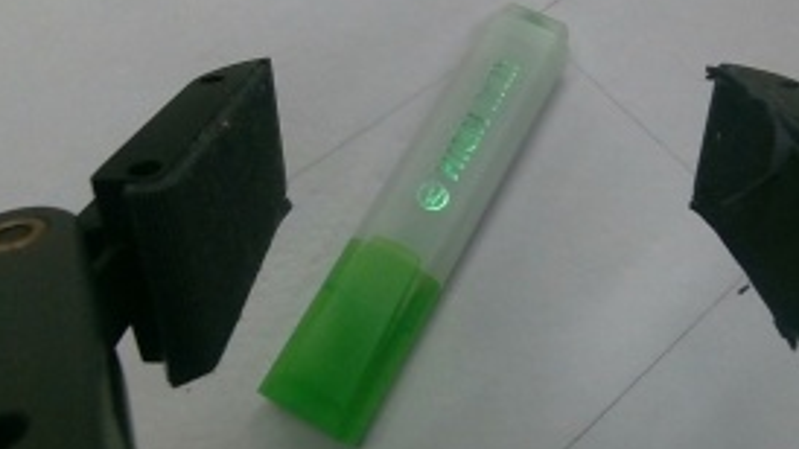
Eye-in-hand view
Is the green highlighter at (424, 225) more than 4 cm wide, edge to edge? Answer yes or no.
no

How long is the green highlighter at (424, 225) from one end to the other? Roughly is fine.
about 12 cm

